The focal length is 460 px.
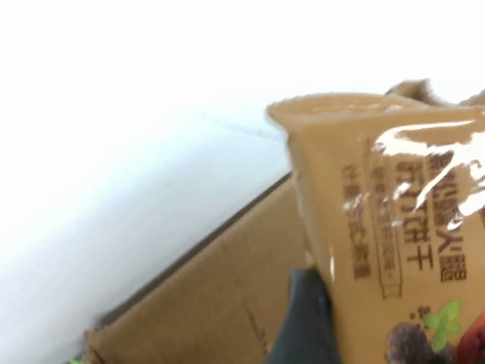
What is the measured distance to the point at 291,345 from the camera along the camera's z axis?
0.08 m

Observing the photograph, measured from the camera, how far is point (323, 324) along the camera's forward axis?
8.3 cm

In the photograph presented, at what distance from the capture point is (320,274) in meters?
0.10

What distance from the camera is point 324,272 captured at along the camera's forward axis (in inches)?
4.00

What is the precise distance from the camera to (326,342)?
78mm
